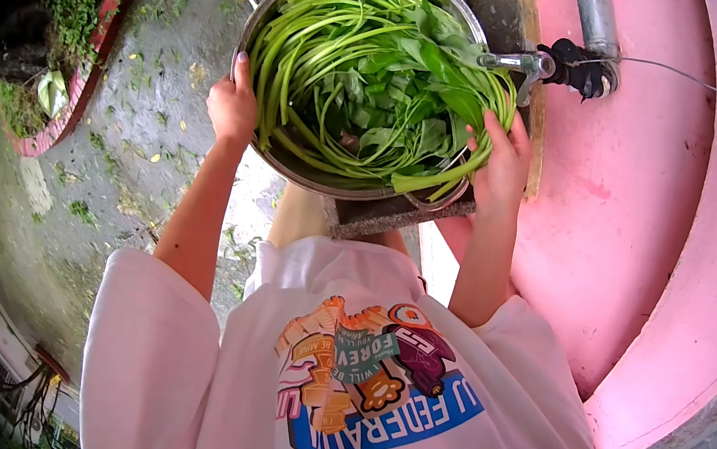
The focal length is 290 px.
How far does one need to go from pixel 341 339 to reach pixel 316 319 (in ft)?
0.140

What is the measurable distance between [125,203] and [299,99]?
67.49 inches

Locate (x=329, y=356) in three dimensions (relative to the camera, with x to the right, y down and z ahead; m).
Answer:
(-0.023, 0.099, 0.198)

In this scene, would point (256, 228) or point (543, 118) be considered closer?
point (543, 118)

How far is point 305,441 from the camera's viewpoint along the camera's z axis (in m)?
0.128

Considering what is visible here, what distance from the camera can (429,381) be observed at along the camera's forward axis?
0.640 ft

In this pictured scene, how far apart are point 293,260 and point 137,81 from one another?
140.8 centimetres

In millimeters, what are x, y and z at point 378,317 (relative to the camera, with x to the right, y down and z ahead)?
(21, 98, 290)

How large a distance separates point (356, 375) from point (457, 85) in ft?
1.096

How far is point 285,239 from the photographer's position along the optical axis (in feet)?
1.854

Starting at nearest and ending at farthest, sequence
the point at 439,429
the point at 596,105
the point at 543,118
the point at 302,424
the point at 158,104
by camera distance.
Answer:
the point at 302,424
the point at 439,429
the point at 596,105
the point at 543,118
the point at 158,104

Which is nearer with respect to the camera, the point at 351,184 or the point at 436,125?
the point at 436,125

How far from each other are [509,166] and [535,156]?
1.013 feet

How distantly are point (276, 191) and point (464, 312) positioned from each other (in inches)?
44.89

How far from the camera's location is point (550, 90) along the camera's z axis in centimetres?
40.2

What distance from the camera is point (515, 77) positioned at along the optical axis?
270 millimetres

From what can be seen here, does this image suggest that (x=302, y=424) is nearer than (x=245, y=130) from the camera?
Yes

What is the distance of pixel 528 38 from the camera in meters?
0.373

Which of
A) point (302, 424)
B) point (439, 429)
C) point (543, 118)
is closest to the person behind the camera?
point (302, 424)

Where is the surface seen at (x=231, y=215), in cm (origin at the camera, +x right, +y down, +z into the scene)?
(-65.5, -5.2, 137.0)

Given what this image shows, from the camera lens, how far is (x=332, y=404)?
18.9 centimetres

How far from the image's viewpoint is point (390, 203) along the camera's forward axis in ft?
1.898

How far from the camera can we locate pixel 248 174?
1283 millimetres
